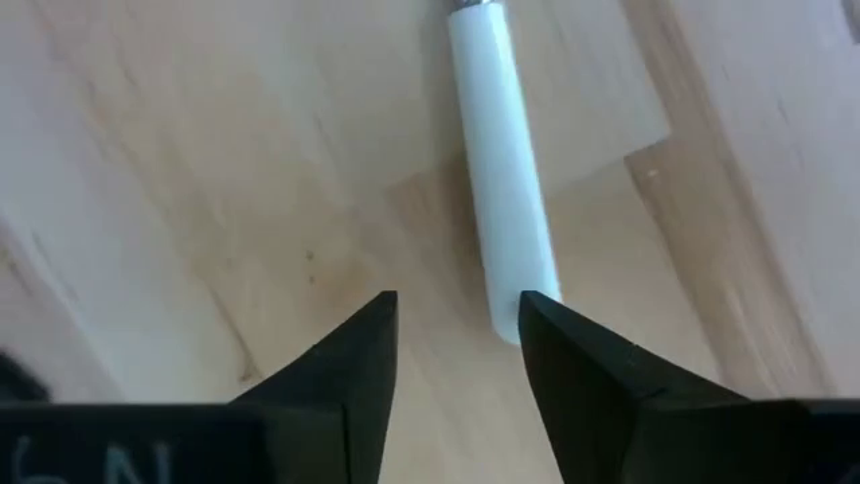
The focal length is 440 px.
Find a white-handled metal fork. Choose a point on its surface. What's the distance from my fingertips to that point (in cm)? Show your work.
Where the fingertips would meet: at (470, 317), depth ≈ 10.9 cm
White-handled metal fork: at (500, 175), depth ≈ 10.5 cm
Ahead = object depth - fingertip depth = 10.5 - 10.9 = -0.4 cm
Right of the fingertips ≈ 0.7 cm
Down from the fingertips ≈ -3.4 cm
Distance = sqrt(ahead^2 + right^2 + down^2) = sqrt((-0.4)^2 + 0.7^2 + (-3.4)^2) = 3.5 cm
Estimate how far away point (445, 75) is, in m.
0.112
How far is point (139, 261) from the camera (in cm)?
12.9
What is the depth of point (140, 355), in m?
0.135
